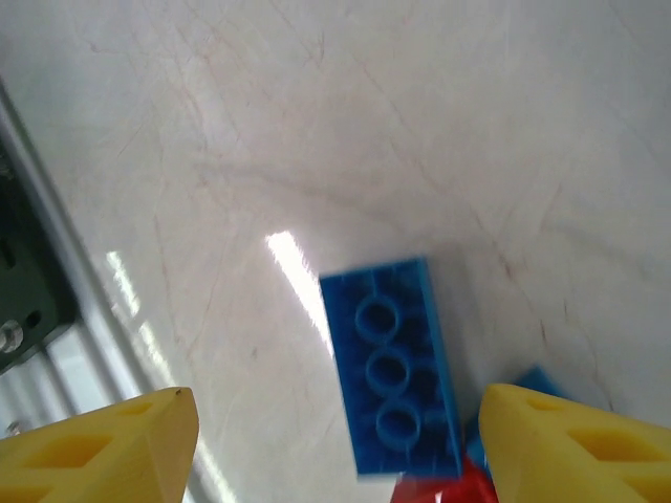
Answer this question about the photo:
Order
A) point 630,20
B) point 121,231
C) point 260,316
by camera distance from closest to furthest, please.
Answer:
point 630,20 → point 260,316 → point 121,231

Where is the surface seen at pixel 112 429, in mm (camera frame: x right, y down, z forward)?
(-38, 31, 71)

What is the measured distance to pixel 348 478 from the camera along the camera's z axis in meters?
0.151

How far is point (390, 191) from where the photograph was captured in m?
0.143

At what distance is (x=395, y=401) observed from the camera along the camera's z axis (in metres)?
0.121

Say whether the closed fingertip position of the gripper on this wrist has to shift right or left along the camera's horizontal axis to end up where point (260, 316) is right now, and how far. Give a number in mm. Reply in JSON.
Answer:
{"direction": "left", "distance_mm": 29}

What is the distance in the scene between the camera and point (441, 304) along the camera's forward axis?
0.138 m

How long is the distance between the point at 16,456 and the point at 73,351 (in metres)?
0.151

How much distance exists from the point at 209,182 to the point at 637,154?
14.6cm

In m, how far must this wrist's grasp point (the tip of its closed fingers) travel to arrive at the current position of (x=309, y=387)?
0.065

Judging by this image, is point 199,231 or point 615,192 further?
point 199,231

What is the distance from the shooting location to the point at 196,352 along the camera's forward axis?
0.561 ft

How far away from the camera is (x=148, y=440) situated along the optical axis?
71 mm

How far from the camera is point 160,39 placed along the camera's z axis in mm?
171

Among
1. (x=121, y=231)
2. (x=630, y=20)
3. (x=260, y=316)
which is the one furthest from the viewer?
(x=121, y=231)

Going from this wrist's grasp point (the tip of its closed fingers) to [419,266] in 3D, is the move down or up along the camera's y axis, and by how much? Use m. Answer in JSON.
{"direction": "up", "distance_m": 0.031}

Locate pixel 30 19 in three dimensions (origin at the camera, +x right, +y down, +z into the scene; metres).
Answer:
(-0.142, -0.111, 0.194)

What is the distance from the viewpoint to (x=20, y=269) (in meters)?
0.191

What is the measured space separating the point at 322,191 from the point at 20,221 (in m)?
0.149

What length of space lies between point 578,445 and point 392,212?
0.302ft

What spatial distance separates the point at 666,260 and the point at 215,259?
0.151 m

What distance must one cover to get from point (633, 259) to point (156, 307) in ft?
0.574

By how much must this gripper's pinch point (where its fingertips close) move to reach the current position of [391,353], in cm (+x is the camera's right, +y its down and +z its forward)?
(1.7, -0.5, 3.1)

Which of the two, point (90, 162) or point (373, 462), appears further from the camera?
point (90, 162)

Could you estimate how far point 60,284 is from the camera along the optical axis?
19.1 centimetres

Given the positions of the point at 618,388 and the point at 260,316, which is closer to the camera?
the point at 618,388

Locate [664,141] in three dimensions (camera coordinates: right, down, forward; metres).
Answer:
(0.095, -0.032, 0.117)
